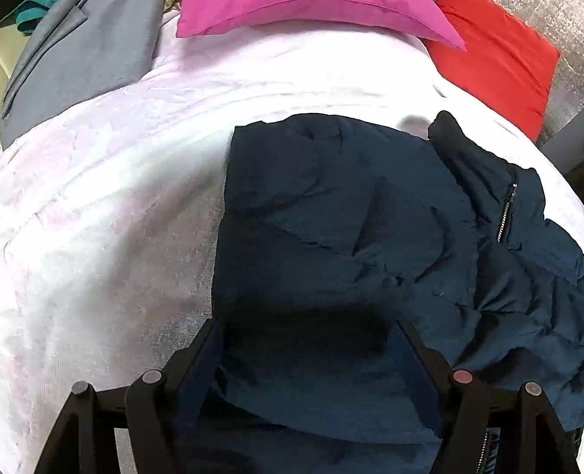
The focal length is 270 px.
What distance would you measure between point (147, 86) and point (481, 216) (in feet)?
1.330

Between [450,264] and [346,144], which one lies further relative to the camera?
[346,144]

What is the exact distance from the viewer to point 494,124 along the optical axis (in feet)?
1.187

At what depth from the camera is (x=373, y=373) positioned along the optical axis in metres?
0.107

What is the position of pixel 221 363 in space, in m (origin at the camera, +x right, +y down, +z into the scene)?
(-0.033, 0.058, 0.110)

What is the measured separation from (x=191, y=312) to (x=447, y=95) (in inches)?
19.18

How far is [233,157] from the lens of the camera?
0.575 ft

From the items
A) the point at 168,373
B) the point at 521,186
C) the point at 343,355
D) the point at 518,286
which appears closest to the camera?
the point at 168,373

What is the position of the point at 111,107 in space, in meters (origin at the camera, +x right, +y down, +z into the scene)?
(-0.214, -0.157, 0.237)

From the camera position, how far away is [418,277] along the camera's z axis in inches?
5.59

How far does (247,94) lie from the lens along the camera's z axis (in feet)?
0.861

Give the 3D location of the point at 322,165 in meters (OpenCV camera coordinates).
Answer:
(0.020, -0.048, 0.174)

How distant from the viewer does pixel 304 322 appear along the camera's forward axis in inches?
4.76

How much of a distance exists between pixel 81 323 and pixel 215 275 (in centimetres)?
10.3

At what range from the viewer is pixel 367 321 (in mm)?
123

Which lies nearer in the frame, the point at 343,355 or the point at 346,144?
the point at 343,355

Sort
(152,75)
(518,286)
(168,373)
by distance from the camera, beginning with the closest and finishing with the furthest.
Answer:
(168,373) → (518,286) → (152,75)

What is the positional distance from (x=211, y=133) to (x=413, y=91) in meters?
0.304

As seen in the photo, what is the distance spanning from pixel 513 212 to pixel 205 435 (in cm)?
30.8

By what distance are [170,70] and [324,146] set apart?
10.55 inches

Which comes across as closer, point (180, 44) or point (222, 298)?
point (222, 298)

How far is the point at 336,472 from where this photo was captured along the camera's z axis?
0.102 m

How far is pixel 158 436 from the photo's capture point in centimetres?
4.5
